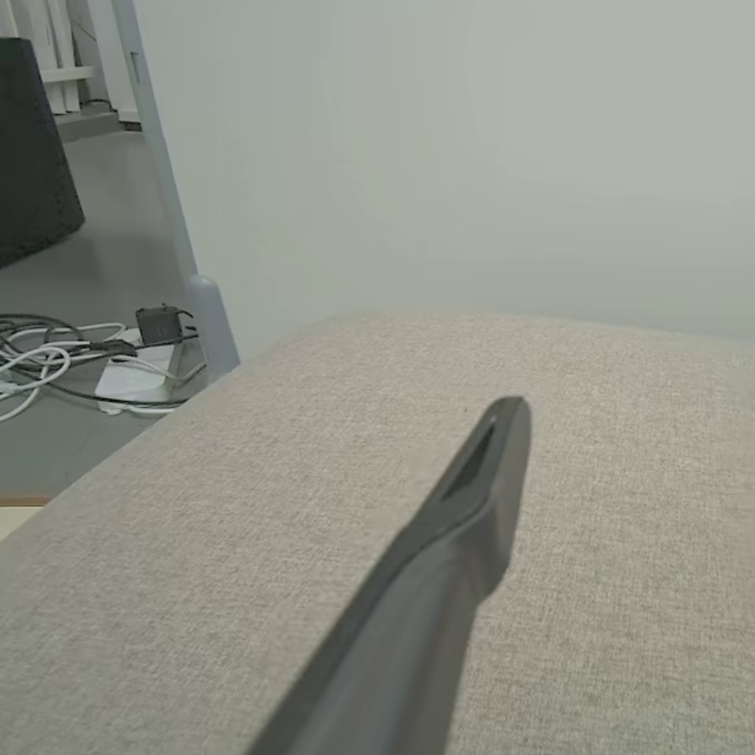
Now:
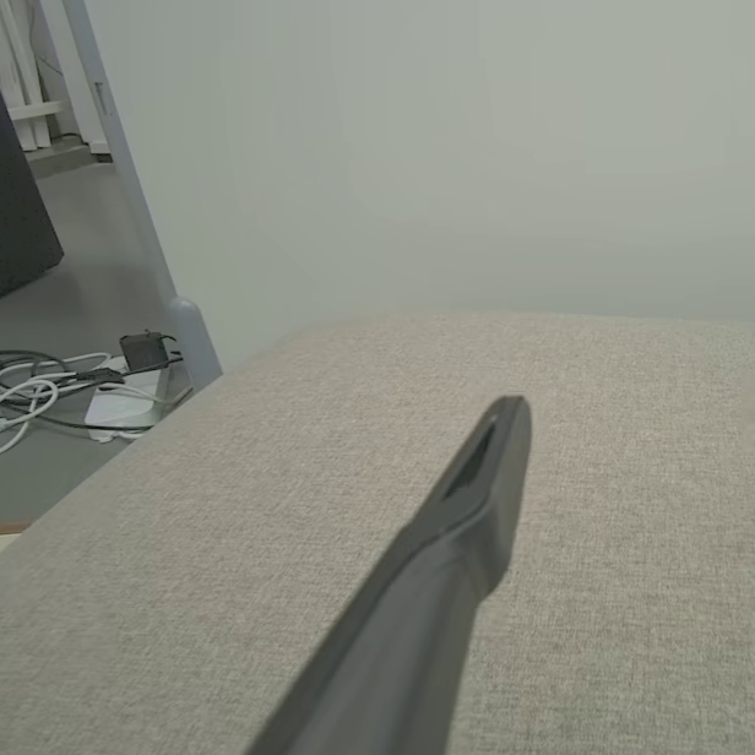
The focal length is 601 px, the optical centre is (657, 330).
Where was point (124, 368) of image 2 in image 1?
[138, 341]
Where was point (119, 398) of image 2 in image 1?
[131, 371]
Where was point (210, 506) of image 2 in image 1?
[225, 509]
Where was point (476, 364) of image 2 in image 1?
[505, 372]
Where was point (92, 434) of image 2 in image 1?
[101, 406]
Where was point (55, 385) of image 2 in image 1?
[68, 353]
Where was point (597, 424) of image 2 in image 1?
[632, 447]
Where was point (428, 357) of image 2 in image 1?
[455, 360]
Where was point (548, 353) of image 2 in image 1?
[579, 365]
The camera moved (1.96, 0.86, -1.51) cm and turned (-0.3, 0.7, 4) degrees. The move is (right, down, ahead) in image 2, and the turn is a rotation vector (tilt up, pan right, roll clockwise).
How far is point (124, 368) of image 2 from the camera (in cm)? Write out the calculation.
In image 1: (138, 341)
Lens distortion: too large to triangulate
Depth ≈ 109.1 cm
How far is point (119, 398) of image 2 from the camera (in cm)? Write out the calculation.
In image 1: (131, 371)
Lens distortion: too large to triangulate
Depth ≈ 101.8 cm
